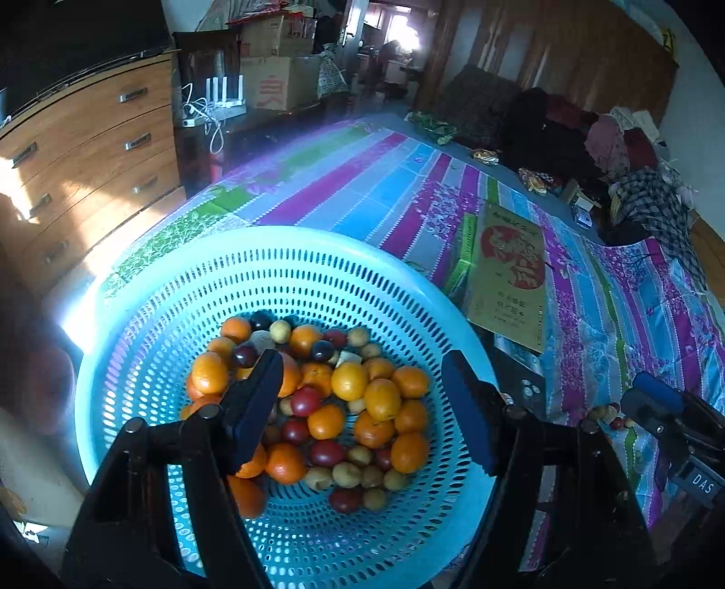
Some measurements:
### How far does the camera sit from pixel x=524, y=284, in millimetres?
Around 322 millimetres.

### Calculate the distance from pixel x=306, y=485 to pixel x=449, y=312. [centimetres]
Around 20.4 centimetres.

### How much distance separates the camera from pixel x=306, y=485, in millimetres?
Around 195 millimetres.

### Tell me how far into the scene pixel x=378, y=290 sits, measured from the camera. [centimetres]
Around 29.0 centimetres.

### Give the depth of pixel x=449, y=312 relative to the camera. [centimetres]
Around 24.8 centimetres.

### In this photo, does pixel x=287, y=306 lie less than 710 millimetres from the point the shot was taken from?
Yes.

